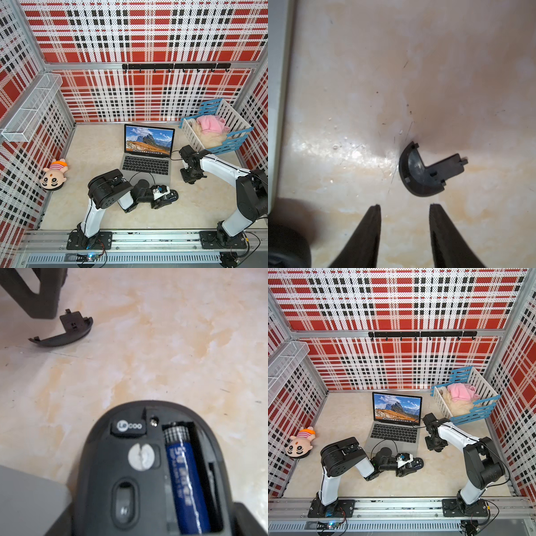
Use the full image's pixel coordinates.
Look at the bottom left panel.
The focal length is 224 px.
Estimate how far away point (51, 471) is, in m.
0.115
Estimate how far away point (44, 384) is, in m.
0.156
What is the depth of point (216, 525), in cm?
7.4
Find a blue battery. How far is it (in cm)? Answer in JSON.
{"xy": [187, 486], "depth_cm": 8.0}
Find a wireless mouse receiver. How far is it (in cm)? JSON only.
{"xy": [130, 426], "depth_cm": 9.1}
